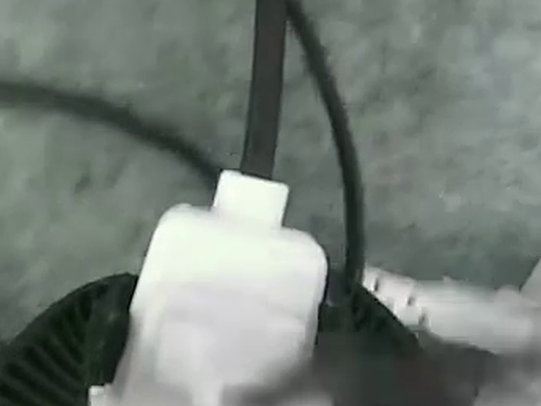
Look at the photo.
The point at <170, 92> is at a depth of 14.0 centimetres.
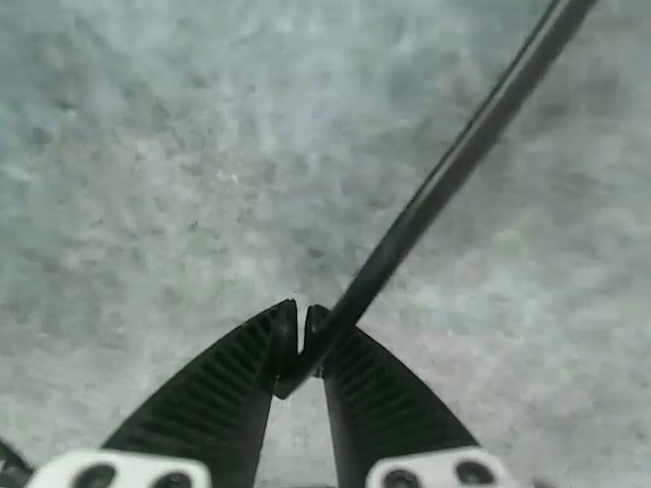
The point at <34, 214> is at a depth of 10.5 centimetres.
